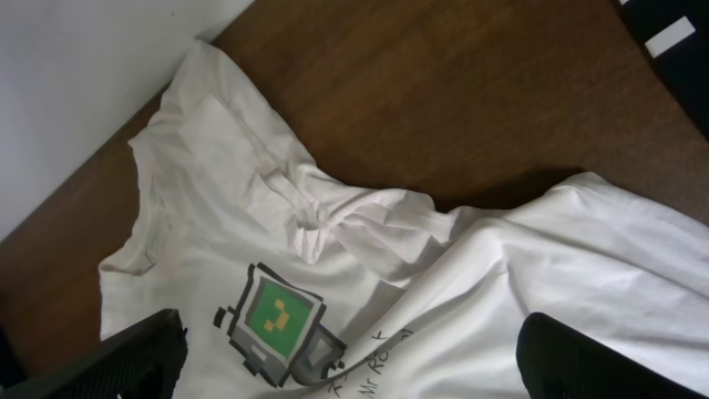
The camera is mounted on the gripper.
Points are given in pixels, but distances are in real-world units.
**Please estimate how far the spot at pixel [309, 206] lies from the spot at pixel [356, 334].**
approximately 4.9 inches

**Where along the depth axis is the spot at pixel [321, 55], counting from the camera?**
approximately 12.3 inches

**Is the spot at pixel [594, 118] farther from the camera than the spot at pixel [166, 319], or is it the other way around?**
the spot at pixel [594, 118]

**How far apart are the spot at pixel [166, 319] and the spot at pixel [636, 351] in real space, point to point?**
approximately 12.0 inches

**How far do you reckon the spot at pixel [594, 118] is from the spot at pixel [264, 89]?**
approximately 10.6 inches

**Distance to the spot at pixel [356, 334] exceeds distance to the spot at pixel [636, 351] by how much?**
approximately 3.0 inches

